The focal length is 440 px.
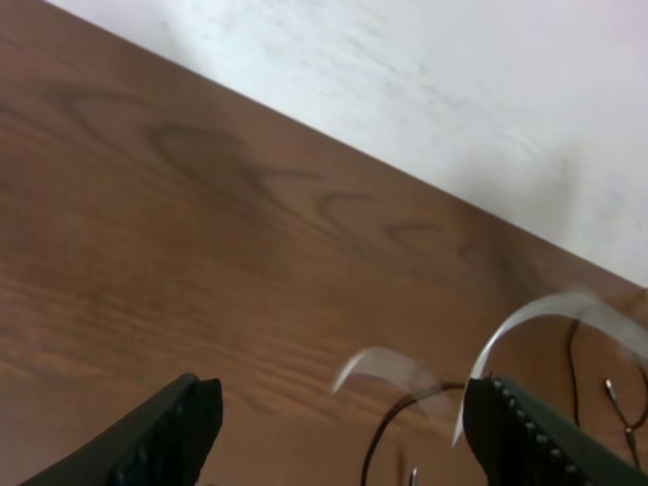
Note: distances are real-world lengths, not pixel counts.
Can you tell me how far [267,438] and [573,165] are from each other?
51.9 cm

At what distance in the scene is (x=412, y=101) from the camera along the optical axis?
0.517 metres

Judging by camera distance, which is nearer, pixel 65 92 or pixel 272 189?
pixel 65 92

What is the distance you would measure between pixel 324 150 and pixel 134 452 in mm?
535

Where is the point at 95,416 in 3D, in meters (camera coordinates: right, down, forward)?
(-0.183, 0.139, 0.357)

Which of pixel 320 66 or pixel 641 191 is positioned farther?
pixel 641 191

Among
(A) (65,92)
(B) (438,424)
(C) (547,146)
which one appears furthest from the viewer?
(C) (547,146)

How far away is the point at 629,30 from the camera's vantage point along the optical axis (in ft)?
1.338

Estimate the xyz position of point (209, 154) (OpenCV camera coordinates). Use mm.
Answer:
(-125, -97, 489)

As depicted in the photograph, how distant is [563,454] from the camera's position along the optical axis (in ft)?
0.203

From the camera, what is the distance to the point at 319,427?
1.459 ft

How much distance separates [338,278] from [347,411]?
0.147 metres

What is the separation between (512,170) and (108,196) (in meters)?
0.509

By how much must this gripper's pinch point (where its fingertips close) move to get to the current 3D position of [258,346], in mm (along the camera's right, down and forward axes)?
(-69, 69, 347)

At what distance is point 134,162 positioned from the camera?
44.3 centimetres

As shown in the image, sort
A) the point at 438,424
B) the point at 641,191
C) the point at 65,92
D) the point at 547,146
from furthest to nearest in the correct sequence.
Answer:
the point at 641,191, the point at 547,146, the point at 438,424, the point at 65,92

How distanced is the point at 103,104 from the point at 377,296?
0.363m

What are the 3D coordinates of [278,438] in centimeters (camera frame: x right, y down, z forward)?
(-4.3, 18.7, 42.1)

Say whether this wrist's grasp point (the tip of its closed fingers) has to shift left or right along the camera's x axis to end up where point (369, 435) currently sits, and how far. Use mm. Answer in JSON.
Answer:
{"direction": "right", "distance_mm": 45}

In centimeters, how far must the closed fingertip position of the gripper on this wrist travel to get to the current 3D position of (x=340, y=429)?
39.5

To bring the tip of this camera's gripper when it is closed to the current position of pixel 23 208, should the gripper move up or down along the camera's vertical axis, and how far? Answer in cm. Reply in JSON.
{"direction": "up", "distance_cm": 6.3}

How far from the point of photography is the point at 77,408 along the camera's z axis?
1.159ft

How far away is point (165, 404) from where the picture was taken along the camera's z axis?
76 mm

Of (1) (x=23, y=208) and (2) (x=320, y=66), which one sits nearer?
(1) (x=23, y=208)

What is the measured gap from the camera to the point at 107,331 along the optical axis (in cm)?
38.2

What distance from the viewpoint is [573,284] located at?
0.768 m

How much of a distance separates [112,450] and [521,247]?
2.483 feet
